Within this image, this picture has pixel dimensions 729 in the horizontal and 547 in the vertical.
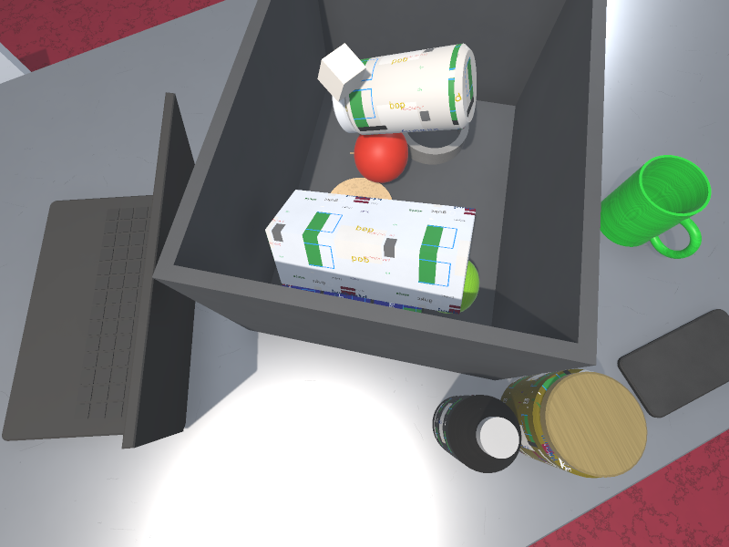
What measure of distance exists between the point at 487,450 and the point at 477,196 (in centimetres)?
33.2

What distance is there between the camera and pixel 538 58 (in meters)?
0.49

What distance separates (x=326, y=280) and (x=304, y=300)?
12.8 centimetres

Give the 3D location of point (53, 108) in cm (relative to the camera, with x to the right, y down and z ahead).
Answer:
(-46.8, -24.7, 59.3)

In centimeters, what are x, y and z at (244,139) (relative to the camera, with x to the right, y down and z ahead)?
(-10.6, -11.9, 35.0)

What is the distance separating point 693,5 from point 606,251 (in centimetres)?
46.1

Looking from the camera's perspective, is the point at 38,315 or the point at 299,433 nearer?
the point at 299,433

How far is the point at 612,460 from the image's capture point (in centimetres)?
31.6

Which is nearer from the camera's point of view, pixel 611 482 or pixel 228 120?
pixel 228 120

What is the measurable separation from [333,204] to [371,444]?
0.876ft

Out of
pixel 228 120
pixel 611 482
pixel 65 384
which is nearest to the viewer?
pixel 228 120

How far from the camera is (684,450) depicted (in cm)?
43.1

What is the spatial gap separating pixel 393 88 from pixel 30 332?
1.674ft

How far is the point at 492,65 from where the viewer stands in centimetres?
51.2

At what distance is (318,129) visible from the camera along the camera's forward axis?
0.57 m

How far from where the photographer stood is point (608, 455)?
0.32 metres

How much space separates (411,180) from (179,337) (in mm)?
345

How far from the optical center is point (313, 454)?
43.9 cm

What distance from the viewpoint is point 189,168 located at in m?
0.44

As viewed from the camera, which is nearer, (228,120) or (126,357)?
(228,120)

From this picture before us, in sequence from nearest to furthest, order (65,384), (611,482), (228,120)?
(228,120) < (611,482) < (65,384)

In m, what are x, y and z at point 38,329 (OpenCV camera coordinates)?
(-0.395, 0.068, 0.478)

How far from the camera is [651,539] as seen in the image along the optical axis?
106.2cm
